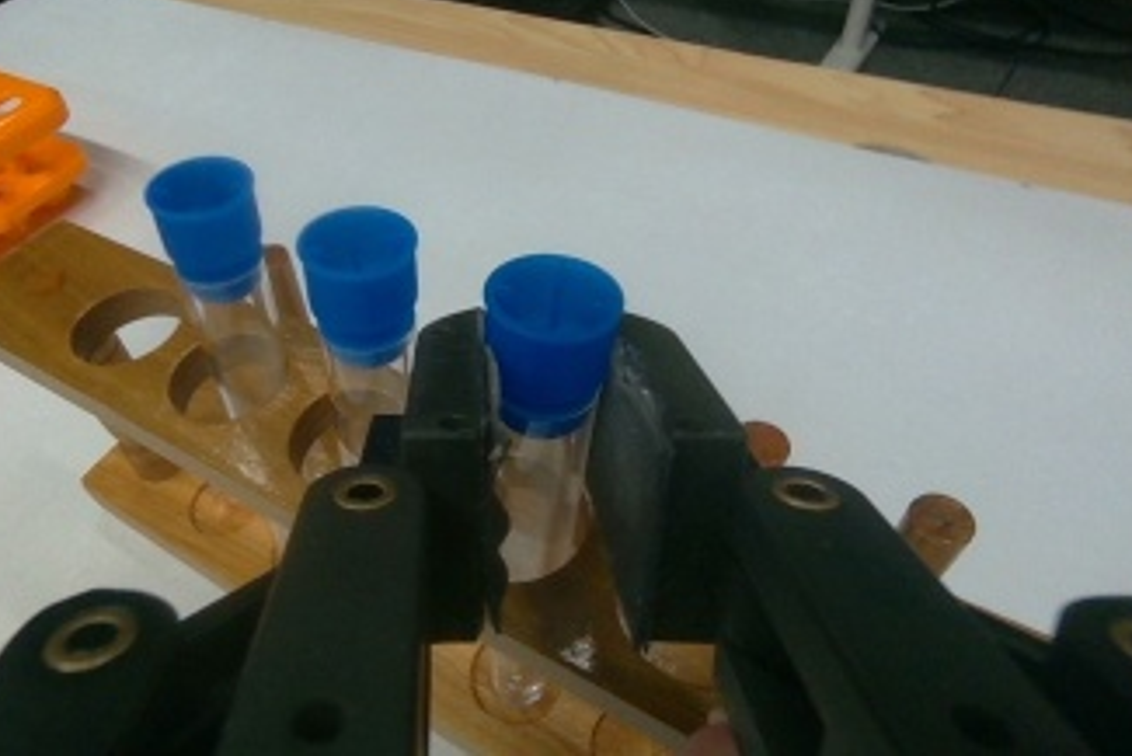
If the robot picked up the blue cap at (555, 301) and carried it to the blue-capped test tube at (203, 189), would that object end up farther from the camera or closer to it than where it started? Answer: Farther.
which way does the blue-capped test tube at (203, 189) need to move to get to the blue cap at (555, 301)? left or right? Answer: Right.
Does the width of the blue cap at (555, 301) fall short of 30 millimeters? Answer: Yes.
